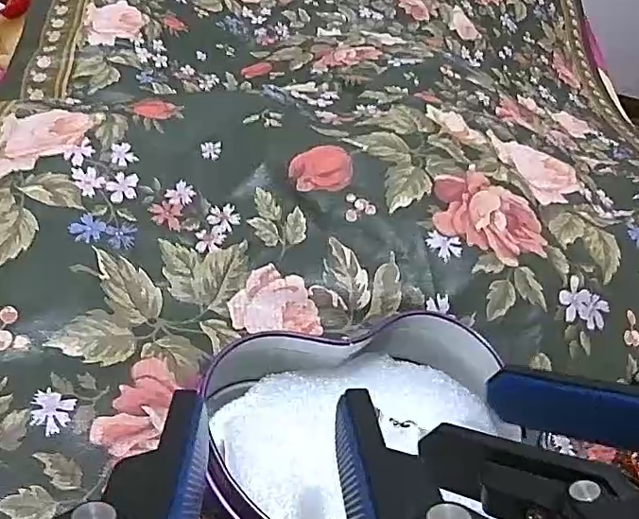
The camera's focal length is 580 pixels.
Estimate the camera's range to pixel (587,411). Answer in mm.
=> 143 millimeters
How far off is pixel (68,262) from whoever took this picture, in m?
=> 0.196 meters
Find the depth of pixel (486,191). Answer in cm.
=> 26.1 centimeters
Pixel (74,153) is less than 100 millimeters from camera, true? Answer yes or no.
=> no
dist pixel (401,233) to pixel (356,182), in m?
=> 0.030 meters
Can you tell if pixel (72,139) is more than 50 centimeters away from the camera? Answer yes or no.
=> no
